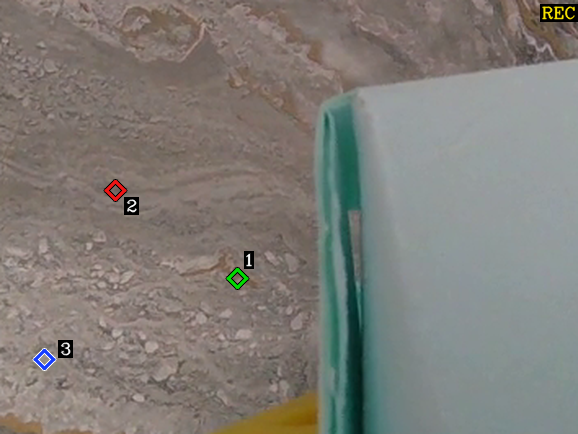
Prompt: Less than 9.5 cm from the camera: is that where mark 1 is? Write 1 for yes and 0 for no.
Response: 0

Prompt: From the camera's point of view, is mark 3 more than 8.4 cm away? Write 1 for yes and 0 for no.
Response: 1

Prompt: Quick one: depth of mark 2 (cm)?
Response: 17.8

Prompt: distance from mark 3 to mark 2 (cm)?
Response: 4.7

